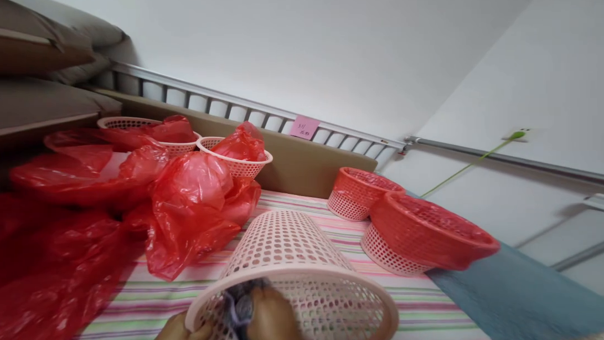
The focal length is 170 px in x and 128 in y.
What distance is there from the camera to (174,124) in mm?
538

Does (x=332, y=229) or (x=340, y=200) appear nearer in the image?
(x=332, y=229)

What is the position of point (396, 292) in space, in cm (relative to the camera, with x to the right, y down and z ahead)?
(27.3, 48.2, 55.4)

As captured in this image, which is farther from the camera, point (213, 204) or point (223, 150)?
point (223, 150)

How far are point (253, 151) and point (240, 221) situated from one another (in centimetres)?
29.3

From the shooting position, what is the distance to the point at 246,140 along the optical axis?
1.743 ft

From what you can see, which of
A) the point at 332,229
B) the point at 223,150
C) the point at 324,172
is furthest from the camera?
the point at 324,172

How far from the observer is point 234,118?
2.967 ft

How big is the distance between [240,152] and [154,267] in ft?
1.477

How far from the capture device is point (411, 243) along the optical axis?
552 millimetres

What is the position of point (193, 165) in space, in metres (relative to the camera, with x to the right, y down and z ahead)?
(-0.259, -0.014, 0.379)

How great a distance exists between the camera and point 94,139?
376 mm

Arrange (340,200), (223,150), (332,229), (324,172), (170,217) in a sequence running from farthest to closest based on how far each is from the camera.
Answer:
1. (324,172)
2. (340,200)
3. (332,229)
4. (223,150)
5. (170,217)

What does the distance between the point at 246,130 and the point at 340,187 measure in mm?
513

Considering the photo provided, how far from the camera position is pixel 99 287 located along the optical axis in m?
0.250

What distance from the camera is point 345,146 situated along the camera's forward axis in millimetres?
1173

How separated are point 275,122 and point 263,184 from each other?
1.542ft

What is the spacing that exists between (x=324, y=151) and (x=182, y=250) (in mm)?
810

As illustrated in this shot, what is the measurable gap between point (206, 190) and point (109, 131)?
0.322 m

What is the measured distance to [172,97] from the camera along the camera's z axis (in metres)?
0.774

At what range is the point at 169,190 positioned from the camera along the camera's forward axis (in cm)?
35.9

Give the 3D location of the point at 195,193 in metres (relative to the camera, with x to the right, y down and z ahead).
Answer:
(-0.227, 0.067, 0.340)

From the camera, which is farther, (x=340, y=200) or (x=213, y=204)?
(x=340, y=200)
